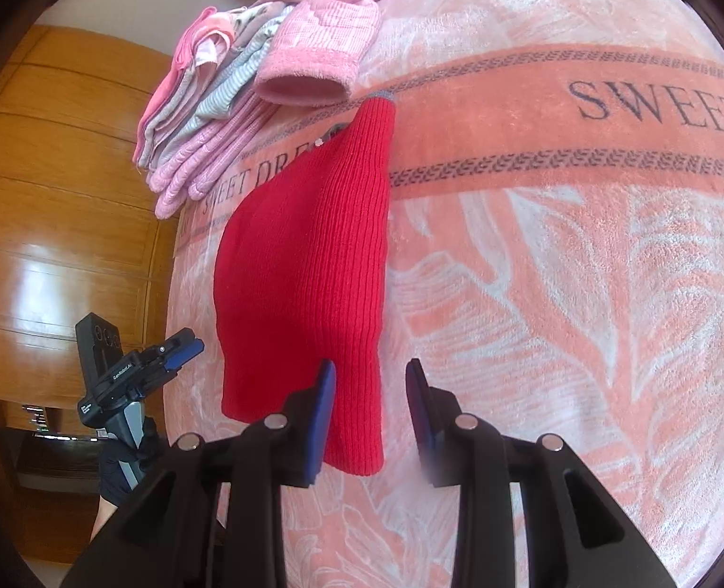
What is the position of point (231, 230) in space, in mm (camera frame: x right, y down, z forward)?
(-157, -76, 317)

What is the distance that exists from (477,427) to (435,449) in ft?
0.048

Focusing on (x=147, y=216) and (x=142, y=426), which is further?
(x=147, y=216)

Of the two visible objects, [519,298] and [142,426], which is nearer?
[519,298]

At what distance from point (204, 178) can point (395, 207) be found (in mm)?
419

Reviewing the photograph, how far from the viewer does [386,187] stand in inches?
7.96

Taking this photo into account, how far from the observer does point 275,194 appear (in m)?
0.271

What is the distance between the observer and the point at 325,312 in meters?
0.177

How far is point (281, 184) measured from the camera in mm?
270

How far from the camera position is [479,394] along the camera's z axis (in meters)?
0.153

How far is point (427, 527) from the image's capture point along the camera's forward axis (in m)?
0.160

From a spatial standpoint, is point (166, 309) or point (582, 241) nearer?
point (582, 241)

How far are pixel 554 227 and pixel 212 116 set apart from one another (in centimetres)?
44.2

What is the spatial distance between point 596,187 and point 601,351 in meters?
0.093

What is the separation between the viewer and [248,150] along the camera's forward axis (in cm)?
40.3

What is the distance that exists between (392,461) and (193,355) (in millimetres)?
279

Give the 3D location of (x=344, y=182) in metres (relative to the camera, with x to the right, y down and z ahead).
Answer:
(-0.012, -0.078, 0.192)

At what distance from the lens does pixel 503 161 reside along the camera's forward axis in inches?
6.29

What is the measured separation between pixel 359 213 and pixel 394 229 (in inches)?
1.43

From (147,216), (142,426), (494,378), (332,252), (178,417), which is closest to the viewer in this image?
(494,378)

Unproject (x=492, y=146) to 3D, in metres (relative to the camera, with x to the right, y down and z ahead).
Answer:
(0.090, -0.102, 0.167)

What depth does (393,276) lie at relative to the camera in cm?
20.7

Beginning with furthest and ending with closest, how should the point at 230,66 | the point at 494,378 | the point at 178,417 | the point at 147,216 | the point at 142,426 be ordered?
the point at 147,216
the point at 178,417
the point at 230,66
the point at 142,426
the point at 494,378
